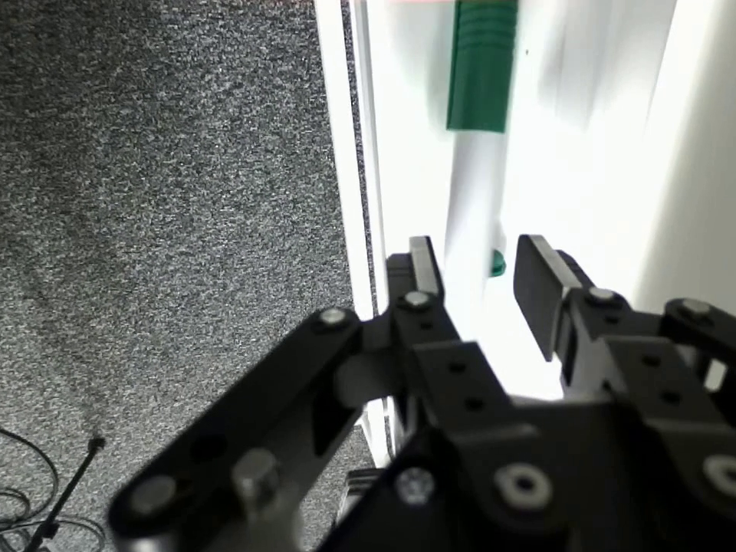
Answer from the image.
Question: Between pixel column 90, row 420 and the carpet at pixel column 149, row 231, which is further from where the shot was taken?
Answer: pixel column 90, row 420

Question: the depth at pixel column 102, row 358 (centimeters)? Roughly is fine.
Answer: 100

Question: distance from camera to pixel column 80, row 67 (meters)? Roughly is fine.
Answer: 0.73

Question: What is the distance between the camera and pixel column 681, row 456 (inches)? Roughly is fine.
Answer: 3

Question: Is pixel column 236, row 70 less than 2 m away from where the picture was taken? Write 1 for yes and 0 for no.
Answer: 1

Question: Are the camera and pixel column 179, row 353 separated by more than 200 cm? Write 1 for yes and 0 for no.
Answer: 0

